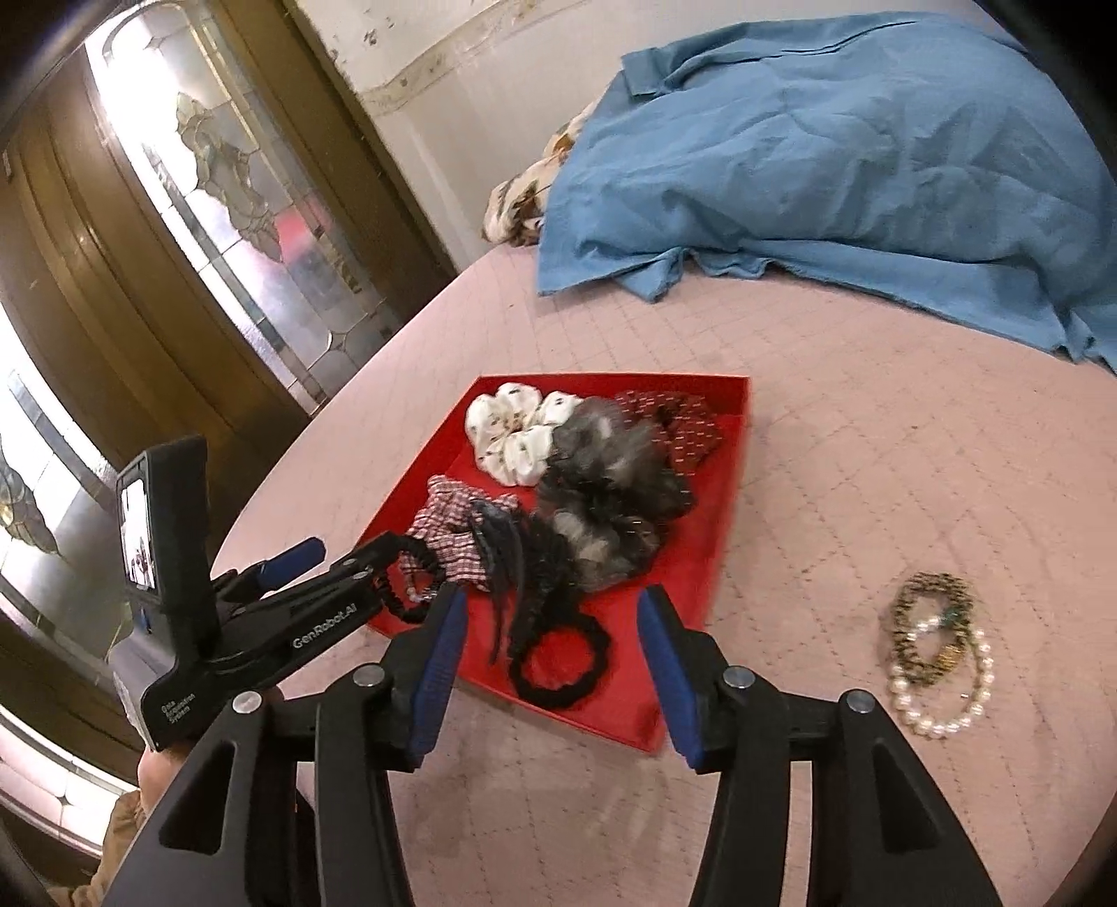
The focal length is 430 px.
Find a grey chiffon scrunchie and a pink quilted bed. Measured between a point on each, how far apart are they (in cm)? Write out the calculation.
Grey chiffon scrunchie: pixel (607, 489), depth ≈ 22.3 cm
Pink quilted bed: pixel (907, 454), depth ≈ 21.0 cm
Difference in the image plane ≈ 20.7 cm
Depth difference = 22.3 - 21.0 = 1.3 cm
Distance = √(difference in the image plane² + depth difference²) = √(20.7² + 1.3²) = 20.7 cm
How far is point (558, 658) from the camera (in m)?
0.217
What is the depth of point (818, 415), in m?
0.261
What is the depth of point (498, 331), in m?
0.522
